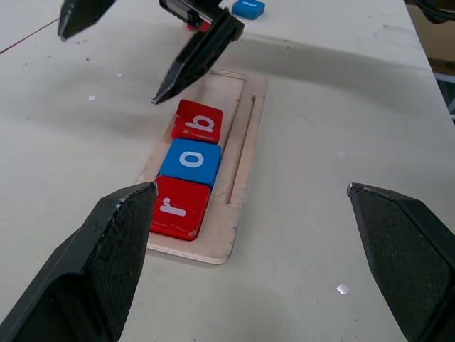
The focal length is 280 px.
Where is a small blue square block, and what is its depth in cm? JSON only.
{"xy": [192, 160], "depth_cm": 16.5}
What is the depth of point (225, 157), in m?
0.175
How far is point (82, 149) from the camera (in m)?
0.173
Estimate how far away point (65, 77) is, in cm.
21.7
